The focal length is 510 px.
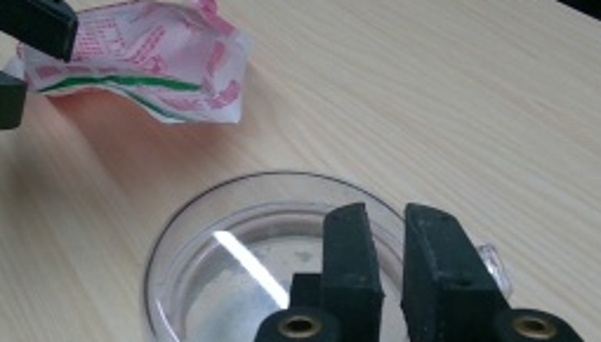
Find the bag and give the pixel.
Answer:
(154,62)

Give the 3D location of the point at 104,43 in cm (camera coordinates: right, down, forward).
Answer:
(-12.1, -7.9, 33.8)

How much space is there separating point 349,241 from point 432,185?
9.03 inches

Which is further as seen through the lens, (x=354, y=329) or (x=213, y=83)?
(x=213, y=83)

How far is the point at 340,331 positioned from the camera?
0.222 feet

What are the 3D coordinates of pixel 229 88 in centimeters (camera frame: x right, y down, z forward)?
(-4.1, -4.8, 31.1)

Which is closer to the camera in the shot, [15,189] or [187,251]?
[187,251]

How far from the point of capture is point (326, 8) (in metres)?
0.47

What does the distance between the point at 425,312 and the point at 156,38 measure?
0.28 m

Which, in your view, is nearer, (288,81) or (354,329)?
(354,329)

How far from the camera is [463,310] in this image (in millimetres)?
71

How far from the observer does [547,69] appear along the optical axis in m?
0.41

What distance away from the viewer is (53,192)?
0.30 metres

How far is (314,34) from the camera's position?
17.29 inches

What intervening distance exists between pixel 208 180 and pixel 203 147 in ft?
0.10

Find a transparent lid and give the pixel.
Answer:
(232, 274)

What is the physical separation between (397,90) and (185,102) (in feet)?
0.57

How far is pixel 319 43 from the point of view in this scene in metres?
0.43

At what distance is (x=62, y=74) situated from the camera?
0.25 metres
